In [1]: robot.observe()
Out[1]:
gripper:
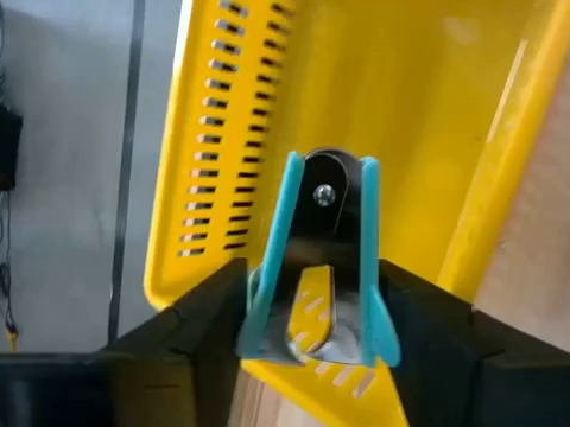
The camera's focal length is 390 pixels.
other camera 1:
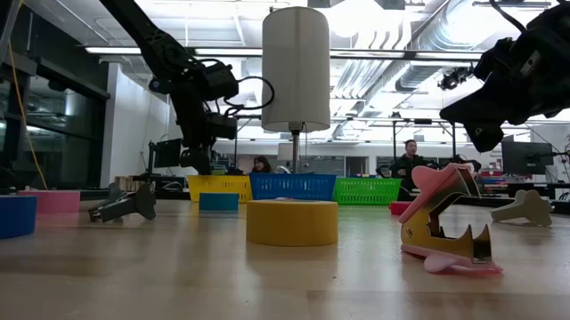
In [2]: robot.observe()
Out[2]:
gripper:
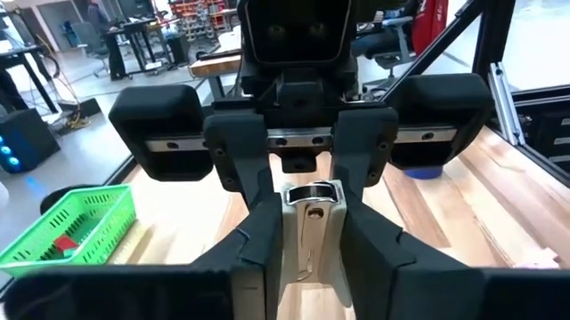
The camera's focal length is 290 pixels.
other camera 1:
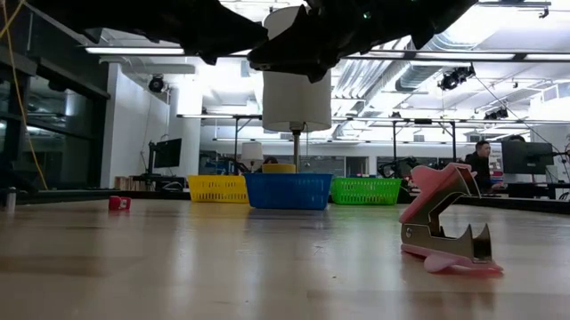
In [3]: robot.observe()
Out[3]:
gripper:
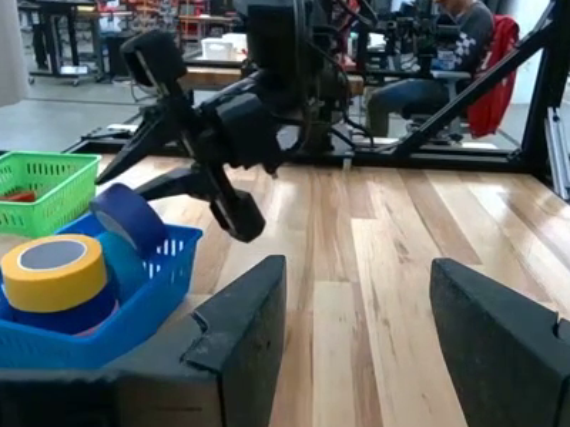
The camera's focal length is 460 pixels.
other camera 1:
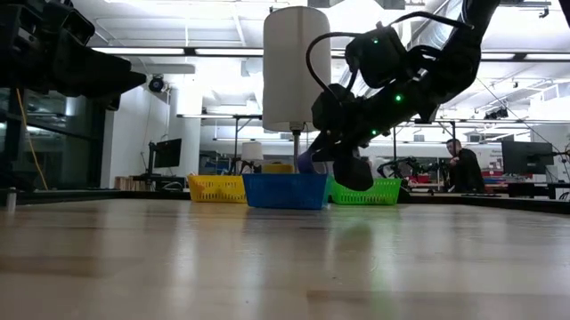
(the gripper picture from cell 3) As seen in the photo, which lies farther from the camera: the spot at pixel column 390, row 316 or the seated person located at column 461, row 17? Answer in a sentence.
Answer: Comparing how far the spot at pixel column 390, row 316 and the seated person located at column 461, row 17 are from the camera, the farther is the seated person located at column 461, row 17.
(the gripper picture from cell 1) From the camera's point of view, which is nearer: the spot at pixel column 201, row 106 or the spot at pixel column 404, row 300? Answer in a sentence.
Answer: Between the spot at pixel column 201, row 106 and the spot at pixel column 404, row 300, the lens is nearest to the spot at pixel column 404, row 300.
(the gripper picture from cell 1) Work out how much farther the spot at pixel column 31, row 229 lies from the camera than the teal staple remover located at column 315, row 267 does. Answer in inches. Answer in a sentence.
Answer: Depth-wise, the spot at pixel column 31, row 229 exceeds the teal staple remover located at column 315, row 267 by 82.9 inches.
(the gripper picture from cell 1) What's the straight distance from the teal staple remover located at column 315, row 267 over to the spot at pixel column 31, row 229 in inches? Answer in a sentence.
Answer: The spot at pixel column 31, row 229 lies at a distance from the teal staple remover located at column 315, row 267 of about 101.3 inches.
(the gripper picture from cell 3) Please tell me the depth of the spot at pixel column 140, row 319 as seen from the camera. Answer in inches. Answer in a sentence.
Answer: The image puts the spot at pixel column 140, row 319 at a depth of 13.3 inches.
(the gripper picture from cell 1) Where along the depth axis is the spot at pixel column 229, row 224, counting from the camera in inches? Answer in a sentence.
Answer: The camera depth at the spot at pixel column 229, row 224 is 6.7 inches.
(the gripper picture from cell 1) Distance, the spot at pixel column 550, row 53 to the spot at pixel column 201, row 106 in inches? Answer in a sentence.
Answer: The distance separating the spot at pixel column 550, row 53 and the spot at pixel column 201, row 106 is roughly 4.4 inches.
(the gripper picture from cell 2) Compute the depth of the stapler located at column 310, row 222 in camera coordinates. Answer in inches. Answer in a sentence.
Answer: The stapler located at column 310, row 222 is at a depth of 3.8 inches.
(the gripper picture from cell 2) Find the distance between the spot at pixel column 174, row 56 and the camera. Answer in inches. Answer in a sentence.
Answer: The camera depth at the spot at pixel column 174, row 56 is 166.1 inches.
